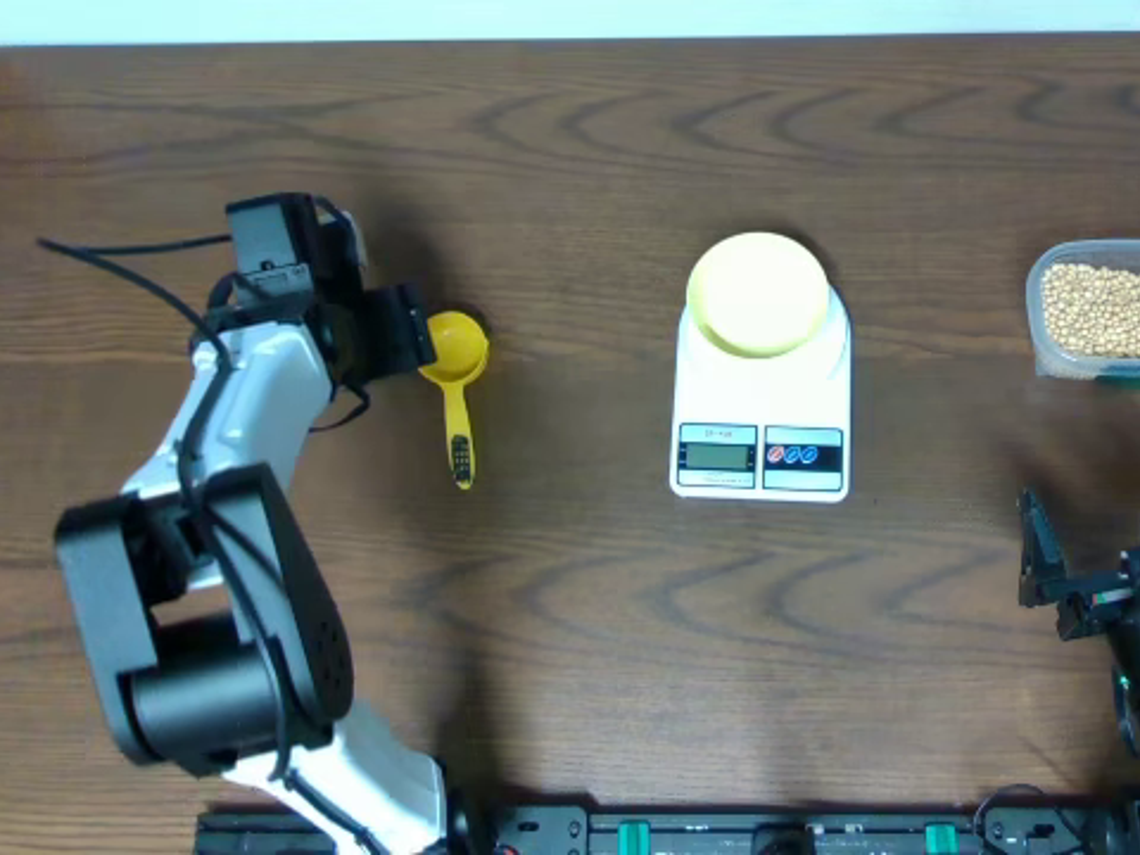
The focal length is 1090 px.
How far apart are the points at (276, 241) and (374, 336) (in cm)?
12.9
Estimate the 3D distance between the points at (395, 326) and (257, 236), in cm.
14.9
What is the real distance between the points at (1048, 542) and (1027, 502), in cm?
4.3
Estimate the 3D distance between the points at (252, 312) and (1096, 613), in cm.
55.7
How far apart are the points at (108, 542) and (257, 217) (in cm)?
30.7
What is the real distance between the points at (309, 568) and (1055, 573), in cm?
45.1
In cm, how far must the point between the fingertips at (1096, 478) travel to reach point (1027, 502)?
5.2
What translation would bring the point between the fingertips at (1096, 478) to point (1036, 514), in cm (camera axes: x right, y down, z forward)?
-4.8, 2.3, -2.2
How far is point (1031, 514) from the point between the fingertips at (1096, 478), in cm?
5.9
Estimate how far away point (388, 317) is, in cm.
83.7
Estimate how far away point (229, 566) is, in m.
0.470
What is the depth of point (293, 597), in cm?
47.8
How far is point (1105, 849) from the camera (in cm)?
70.5
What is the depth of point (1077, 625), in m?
0.700
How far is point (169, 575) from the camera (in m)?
0.507
